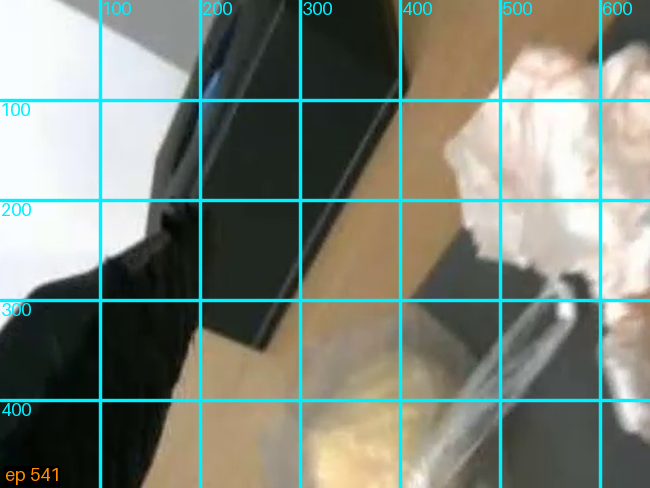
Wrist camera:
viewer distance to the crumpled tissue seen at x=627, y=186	22cm
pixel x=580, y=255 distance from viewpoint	24cm
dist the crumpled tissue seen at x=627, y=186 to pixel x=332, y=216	28cm
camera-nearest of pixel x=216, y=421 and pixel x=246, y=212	Pixel x=246, y=212
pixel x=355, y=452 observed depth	29cm
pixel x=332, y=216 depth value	49cm
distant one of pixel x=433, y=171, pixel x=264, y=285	Pixel x=264, y=285
